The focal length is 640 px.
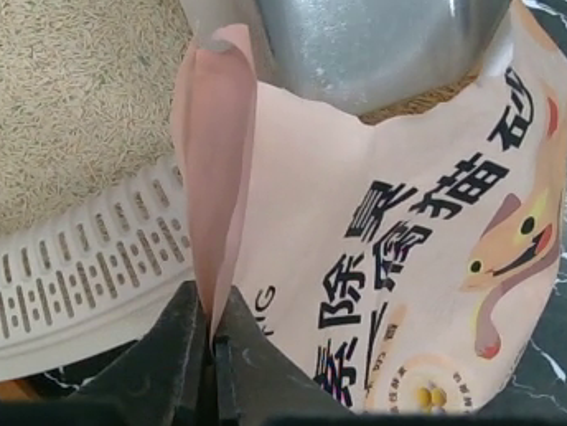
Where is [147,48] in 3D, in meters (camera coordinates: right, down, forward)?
(-0.085, -0.103, 0.396)

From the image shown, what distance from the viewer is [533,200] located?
0.760ft

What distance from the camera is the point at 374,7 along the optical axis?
150 millimetres

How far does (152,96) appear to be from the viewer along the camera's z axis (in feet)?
1.30

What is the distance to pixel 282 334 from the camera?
170mm

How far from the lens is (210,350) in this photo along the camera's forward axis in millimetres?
101

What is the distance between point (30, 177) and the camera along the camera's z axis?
16.07 inches

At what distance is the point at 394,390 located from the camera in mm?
252

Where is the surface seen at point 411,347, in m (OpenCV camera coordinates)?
(0.048, 0.051, 0.252)

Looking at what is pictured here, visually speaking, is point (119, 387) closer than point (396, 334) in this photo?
Yes

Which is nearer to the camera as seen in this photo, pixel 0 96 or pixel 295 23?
pixel 295 23

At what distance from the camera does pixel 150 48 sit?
1.297ft

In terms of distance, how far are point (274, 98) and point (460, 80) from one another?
0.06m

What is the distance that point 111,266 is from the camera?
1.040 feet

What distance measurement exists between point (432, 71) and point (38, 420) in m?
0.15

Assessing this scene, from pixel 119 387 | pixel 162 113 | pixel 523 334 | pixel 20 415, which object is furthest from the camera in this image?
pixel 162 113

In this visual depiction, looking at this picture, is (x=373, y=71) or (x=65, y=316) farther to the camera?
(x=65, y=316)

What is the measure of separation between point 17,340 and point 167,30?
0.669ft

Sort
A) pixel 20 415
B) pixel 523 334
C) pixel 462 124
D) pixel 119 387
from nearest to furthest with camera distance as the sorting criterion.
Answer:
pixel 20 415, pixel 119 387, pixel 462 124, pixel 523 334

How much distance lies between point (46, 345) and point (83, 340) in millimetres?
20

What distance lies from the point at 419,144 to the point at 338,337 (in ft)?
0.20

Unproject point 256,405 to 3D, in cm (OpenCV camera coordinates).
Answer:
(-0.3, 2.4, 7.9)

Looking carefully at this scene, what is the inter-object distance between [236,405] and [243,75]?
73 millimetres
